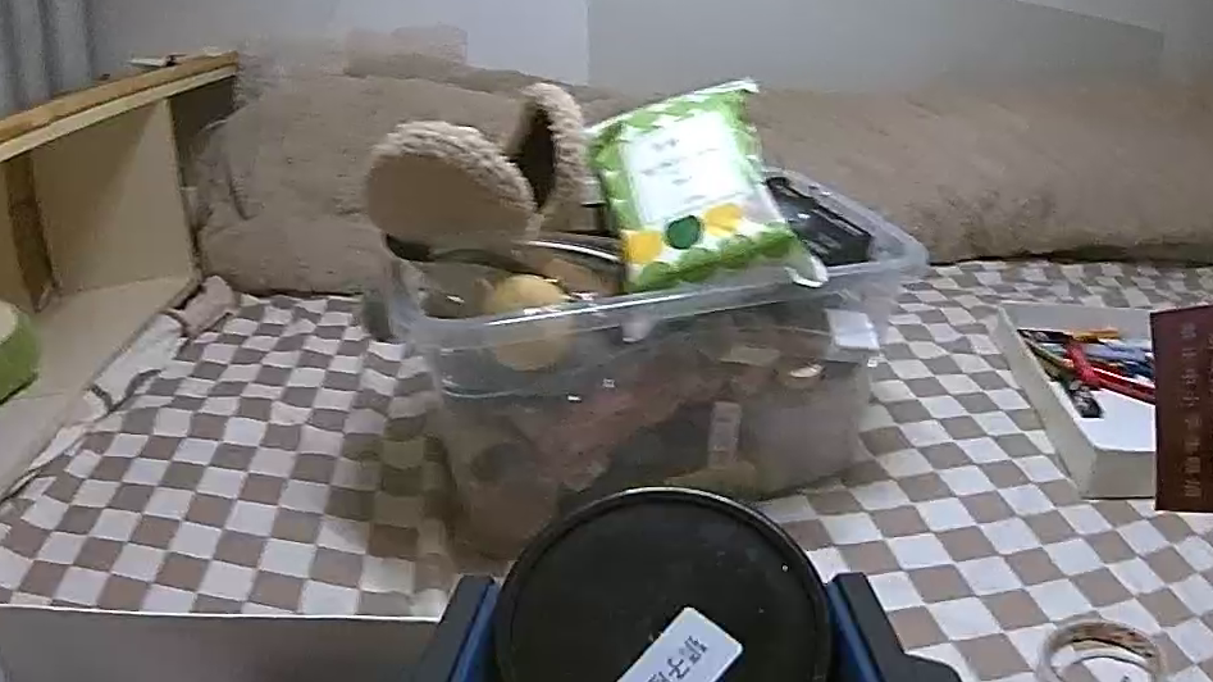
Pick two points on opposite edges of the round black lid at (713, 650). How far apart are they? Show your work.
Real size ≈ 4.7 cm
Edge pixels: (496, 650), (831, 650)
Apparent size = 831 - 496 = 335 px
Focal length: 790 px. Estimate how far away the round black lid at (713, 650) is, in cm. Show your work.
Depth = focal length · real size / apparent size = 790 · 4.7 / 335 = 11.1 cm
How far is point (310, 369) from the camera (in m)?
0.762
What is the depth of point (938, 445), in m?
0.670
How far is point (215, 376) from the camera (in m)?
0.731
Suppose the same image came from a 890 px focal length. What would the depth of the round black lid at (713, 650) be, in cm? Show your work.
Depth = focal length · real size / apparent size = 890 · 4.7 / 335 = 12.5 cm
